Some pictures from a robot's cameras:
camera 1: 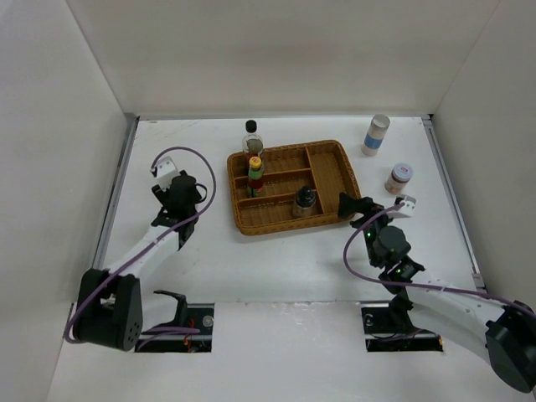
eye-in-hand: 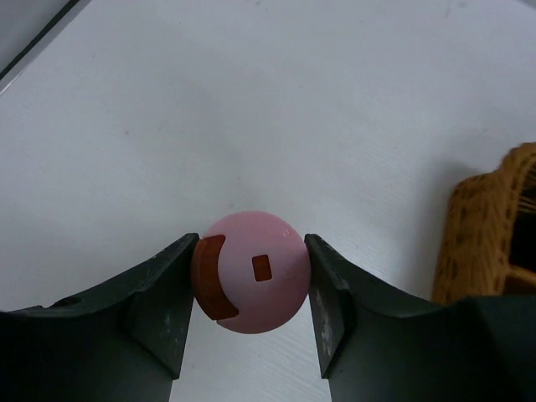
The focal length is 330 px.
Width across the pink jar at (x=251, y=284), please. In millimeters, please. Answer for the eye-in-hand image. around 46 millimeters
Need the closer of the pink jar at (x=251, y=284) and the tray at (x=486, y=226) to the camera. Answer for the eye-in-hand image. the pink jar
